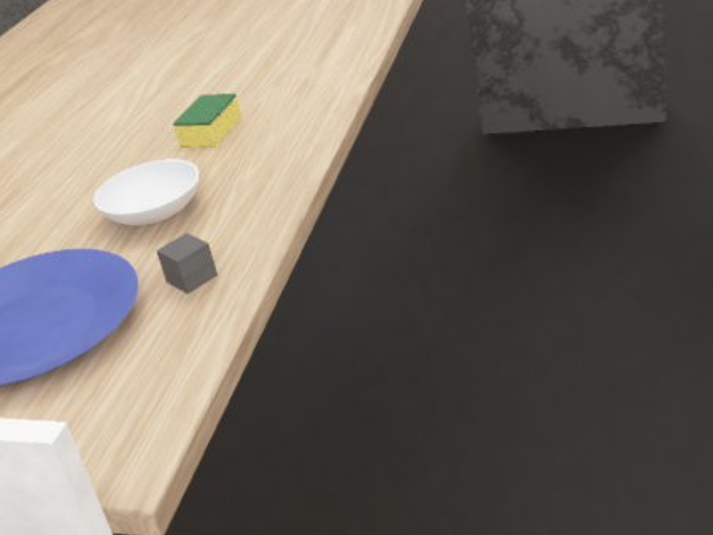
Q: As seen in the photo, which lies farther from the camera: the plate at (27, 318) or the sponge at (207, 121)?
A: The sponge.
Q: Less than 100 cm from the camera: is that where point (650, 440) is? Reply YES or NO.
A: NO.
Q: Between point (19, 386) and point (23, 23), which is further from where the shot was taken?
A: Point (23, 23).
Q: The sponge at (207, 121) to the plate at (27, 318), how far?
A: 41 cm.
